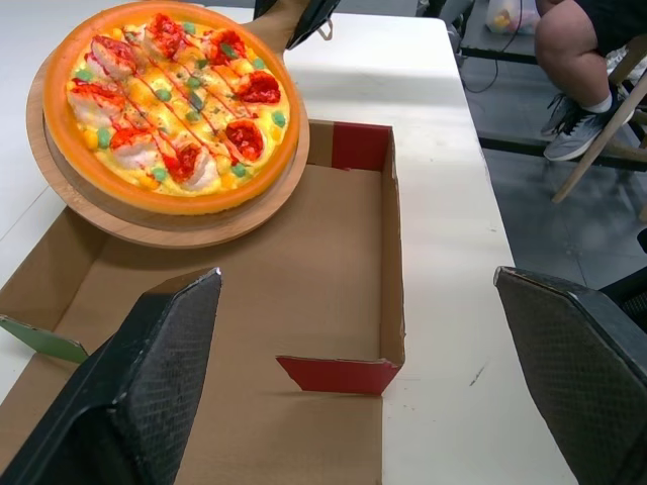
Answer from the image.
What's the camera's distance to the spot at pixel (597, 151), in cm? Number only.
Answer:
111.2
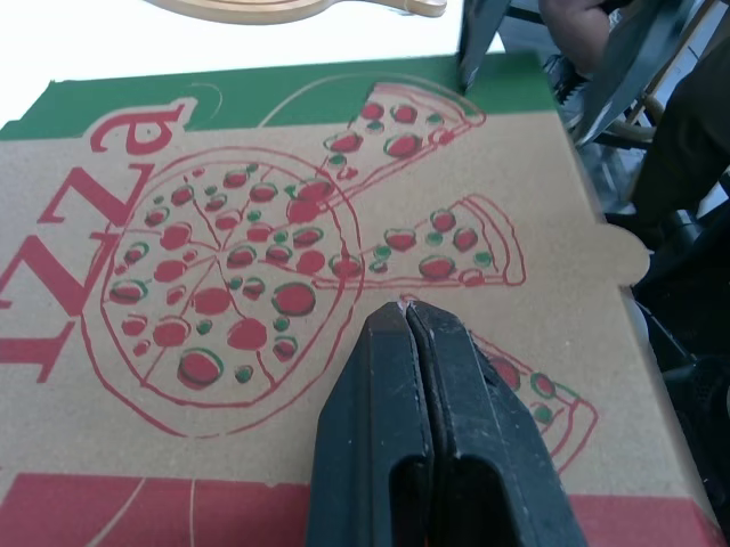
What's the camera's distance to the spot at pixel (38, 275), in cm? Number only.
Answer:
13.1
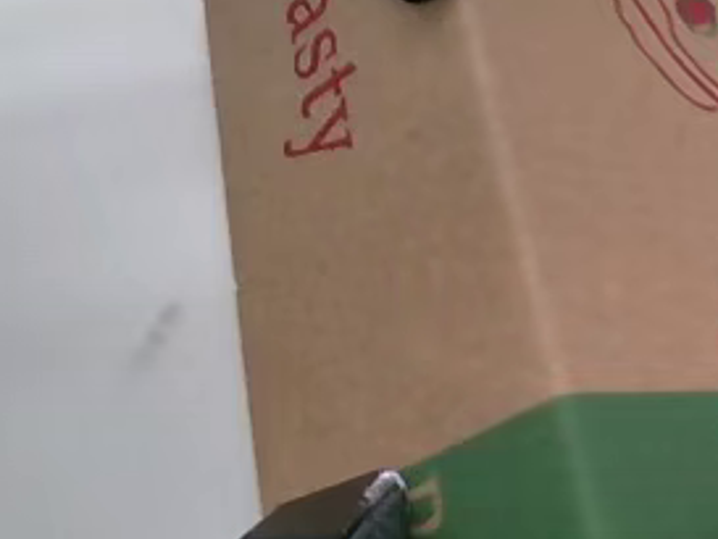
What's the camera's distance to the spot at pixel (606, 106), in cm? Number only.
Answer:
12.4
